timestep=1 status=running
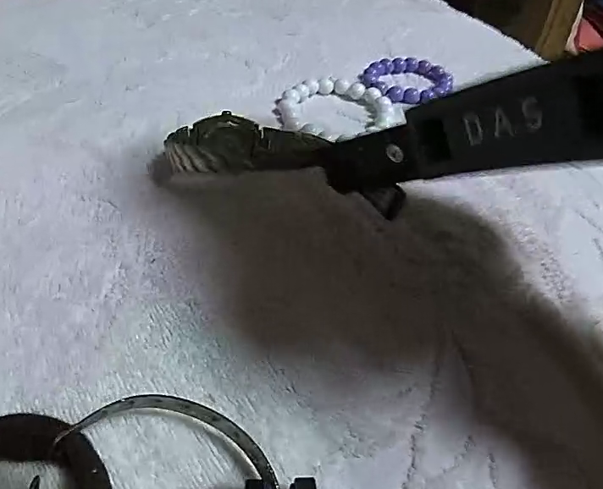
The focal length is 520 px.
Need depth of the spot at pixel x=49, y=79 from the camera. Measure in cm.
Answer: roughly 27 centimeters
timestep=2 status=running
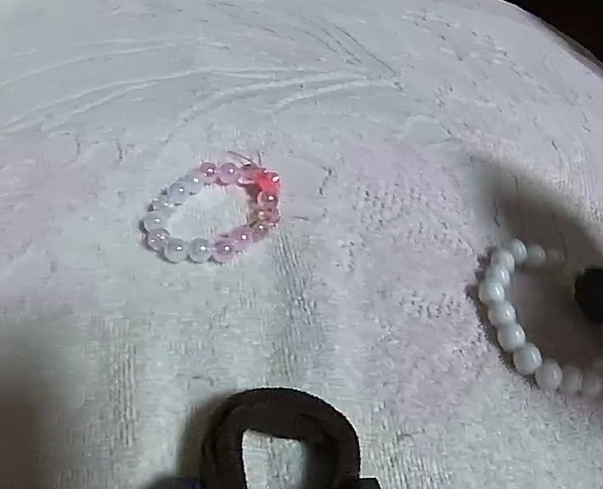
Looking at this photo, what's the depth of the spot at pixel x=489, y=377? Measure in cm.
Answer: roughly 16 centimeters
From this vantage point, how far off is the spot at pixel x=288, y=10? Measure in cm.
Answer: roughly 35 centimeters
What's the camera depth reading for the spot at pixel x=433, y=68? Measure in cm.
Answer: roughly 32 centimeters
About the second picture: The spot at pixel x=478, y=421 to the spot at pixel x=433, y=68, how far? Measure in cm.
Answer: roughly 25 centimeters
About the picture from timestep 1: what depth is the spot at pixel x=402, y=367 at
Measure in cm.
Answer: roughly 15 centimeters
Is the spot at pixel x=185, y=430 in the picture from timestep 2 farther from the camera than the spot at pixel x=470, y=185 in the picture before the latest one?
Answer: no
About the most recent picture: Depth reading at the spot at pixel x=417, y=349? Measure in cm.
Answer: roughly 16 centimeters
